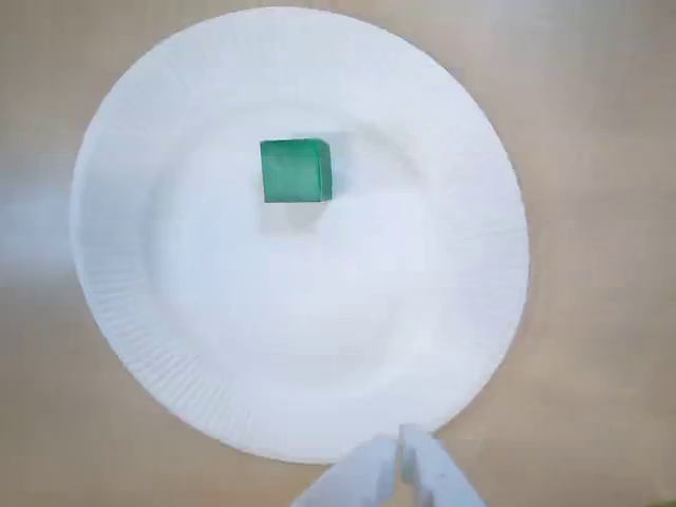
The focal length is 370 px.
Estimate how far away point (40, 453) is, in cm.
21.3
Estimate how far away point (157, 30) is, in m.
0.144
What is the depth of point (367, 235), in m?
0.158
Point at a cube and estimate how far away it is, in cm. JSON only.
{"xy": [297, 170], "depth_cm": 13.5}
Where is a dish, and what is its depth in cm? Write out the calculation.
Position in the image: (318, 318)
Opposite edges: (74, 257), (528, 257)
Apparent size = 528 - 74 = 454 px
True size: about 19.2 cm
Distance from the camera = focal length * true size / apparent size = 370 * 19.2 / 454 = 15.6 cm
